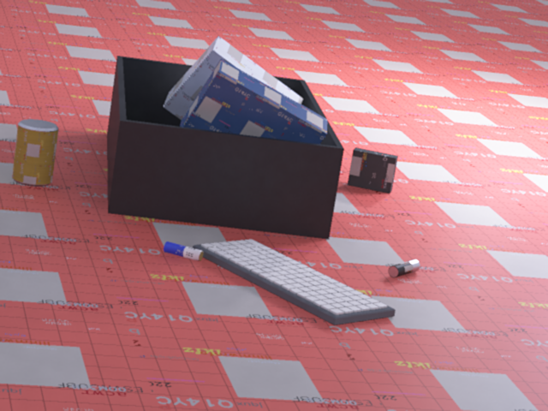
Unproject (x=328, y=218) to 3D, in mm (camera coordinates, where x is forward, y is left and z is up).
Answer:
(2959, -98, -24)

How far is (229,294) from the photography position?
2.586 meters

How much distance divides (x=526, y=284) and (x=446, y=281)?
6.09 inches

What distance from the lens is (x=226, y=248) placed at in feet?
9.056

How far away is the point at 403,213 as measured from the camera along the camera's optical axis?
3.227 metres

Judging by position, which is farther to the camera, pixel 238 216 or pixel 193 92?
pixel 193 92

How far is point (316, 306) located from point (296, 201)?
1.413ft

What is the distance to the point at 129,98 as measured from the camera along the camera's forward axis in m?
3.461

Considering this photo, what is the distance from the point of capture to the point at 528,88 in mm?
4826

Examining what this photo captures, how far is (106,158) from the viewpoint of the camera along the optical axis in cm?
328.6

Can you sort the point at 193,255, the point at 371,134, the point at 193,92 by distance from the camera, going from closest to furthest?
the point at 193,255 < the point at 193,92 < the point at 371,134

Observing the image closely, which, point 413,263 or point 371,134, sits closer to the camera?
point 413,263

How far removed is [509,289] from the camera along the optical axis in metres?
2.840

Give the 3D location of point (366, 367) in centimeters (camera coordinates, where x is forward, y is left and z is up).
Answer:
(236.1, -13.2, -23.3)

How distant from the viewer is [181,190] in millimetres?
2917

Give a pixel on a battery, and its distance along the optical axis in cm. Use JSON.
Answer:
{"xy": [404, 268], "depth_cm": 281.1}

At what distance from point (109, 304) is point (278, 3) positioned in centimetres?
337.5

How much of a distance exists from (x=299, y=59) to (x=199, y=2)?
0.846m

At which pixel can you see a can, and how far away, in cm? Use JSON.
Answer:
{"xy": [35, 152], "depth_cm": 299.0}
